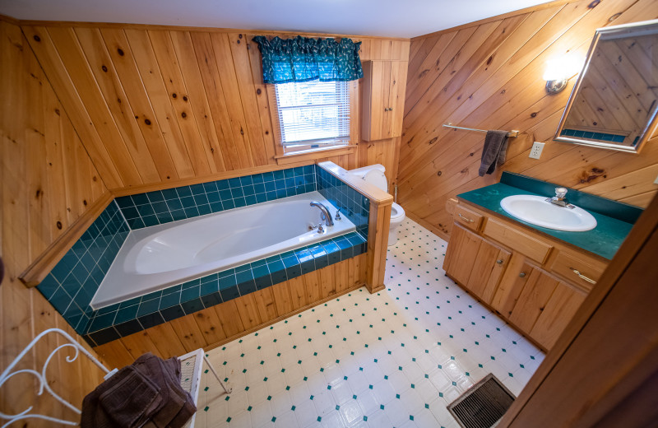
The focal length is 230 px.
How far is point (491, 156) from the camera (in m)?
1.796
